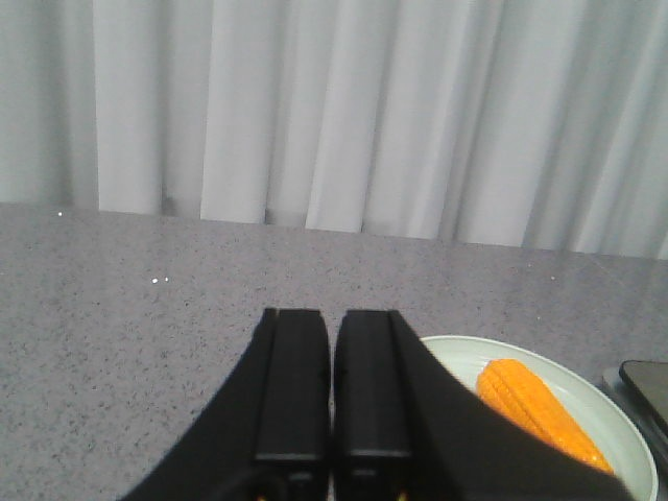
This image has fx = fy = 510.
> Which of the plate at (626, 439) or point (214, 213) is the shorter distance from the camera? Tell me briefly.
Closer: the plate at (626, 439)
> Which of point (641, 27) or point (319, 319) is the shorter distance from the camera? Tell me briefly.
Closer: point (319, 319)
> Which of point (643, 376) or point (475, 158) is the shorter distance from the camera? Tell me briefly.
Closer: point (643, 376)
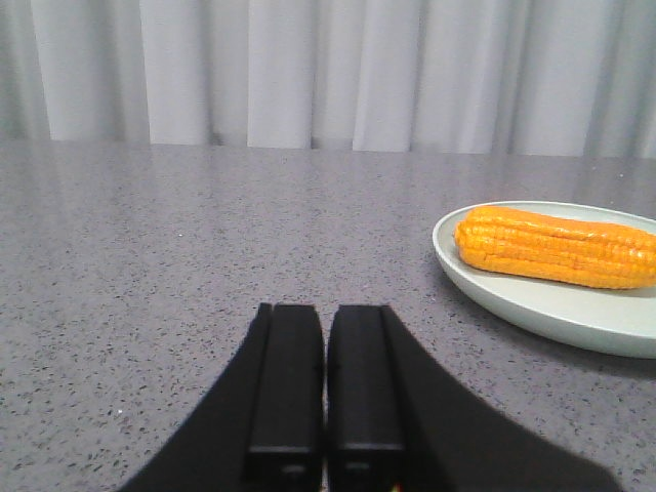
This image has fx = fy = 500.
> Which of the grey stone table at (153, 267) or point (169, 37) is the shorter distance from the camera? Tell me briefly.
Closer: the grey stone table at (153, 267)
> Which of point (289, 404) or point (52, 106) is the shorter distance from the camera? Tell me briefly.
Closer: point (289, 404)
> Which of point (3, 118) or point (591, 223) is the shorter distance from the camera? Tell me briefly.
Closer: point (591, 223)
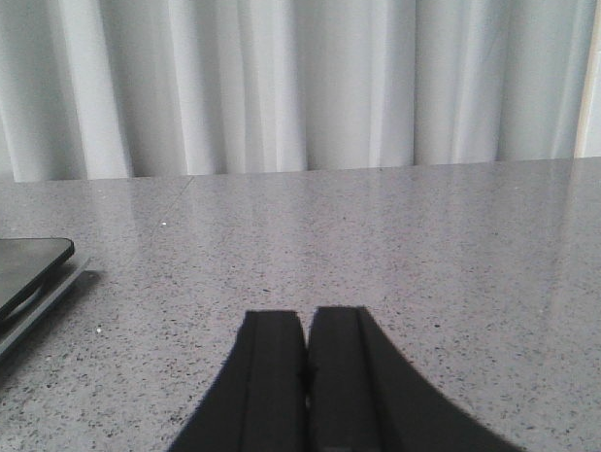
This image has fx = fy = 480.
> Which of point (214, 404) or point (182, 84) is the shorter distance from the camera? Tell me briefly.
Closer: point (214, 404)
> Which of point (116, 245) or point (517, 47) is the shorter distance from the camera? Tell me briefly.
Closer: point (116, 245)
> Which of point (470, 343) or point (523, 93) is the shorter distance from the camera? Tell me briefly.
Closer: point (470, 343)
